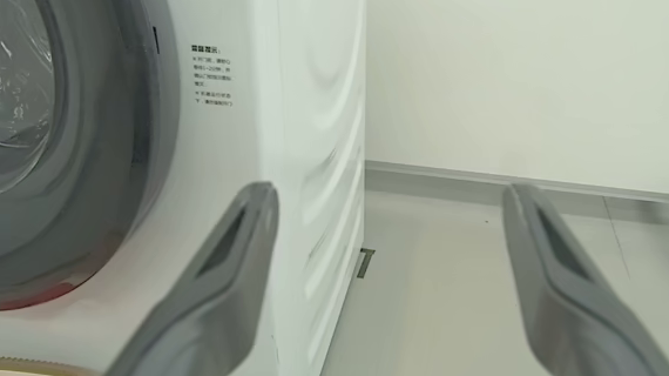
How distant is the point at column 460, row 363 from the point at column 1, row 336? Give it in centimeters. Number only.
51
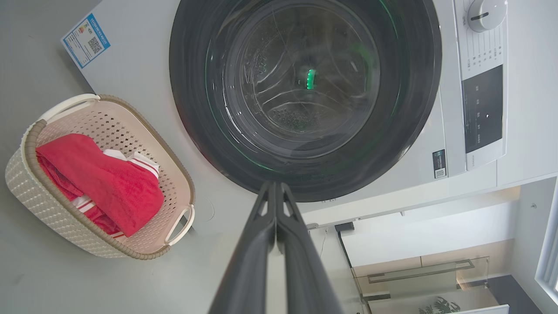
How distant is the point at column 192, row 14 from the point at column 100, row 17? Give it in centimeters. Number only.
19
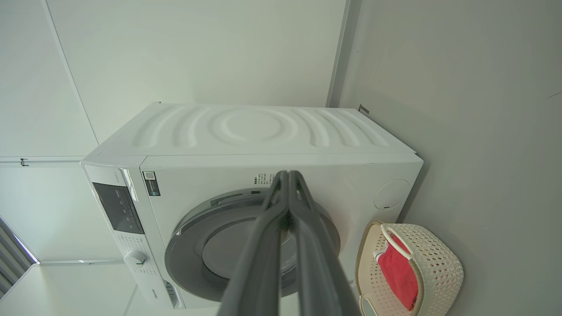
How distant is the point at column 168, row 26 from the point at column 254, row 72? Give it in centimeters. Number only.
30
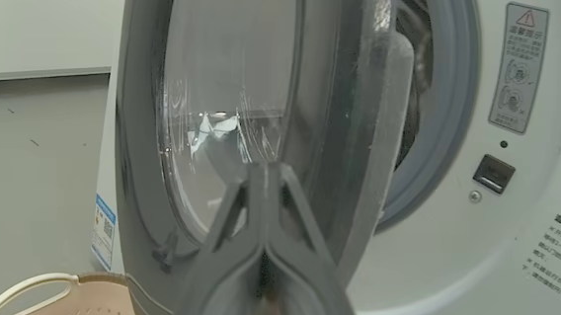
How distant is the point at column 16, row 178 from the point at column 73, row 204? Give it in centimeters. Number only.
14
